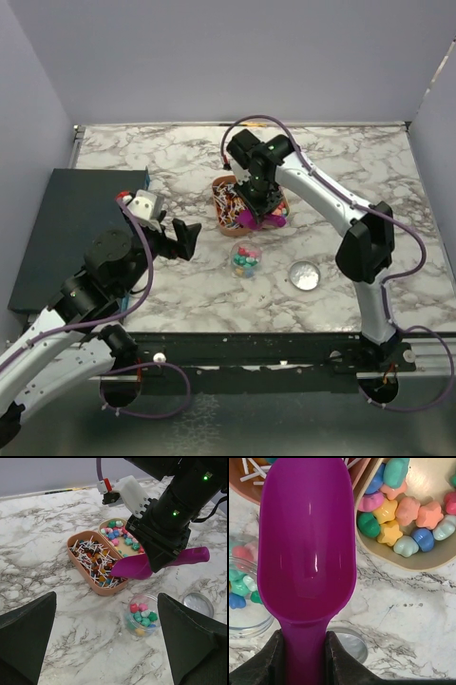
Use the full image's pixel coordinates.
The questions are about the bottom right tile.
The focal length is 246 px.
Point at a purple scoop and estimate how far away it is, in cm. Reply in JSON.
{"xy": [307, 546], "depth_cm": 16.3}
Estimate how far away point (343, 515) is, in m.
0.16
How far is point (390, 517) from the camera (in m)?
0.21
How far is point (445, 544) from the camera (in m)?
0.22
